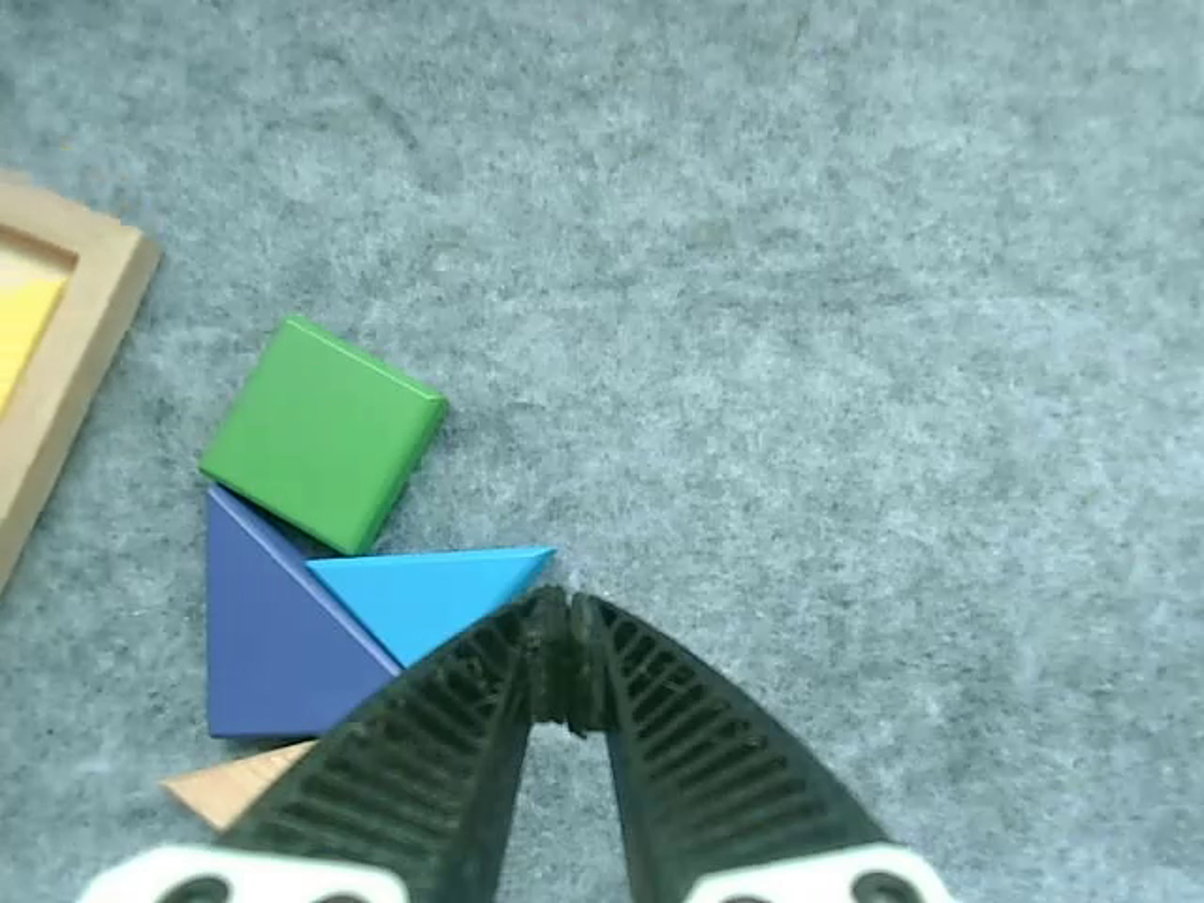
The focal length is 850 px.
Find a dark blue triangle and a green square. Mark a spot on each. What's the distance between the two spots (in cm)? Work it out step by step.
Dark blue triangle: at (294, 663), depth ≈ 15.5 cm
Green square: at (324, 437), depth ≈ 16.1 cm
Difference in the image plane ≈ 4.1 cm
Depth difference = 16.1 - 15.5 = 0.6 cm
Total distance = sqrt(difference in the image plane^2 + depth difference^2) = sqrt(4.1^2 + 0.6^2) = 4.1 cm
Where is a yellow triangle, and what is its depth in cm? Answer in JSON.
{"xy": [27, 305], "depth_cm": 16.4}
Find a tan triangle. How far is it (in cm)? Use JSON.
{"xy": [219, 791], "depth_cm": 15.3}
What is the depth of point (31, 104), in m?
0.180
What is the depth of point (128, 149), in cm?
17.8
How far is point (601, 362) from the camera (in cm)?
17.0
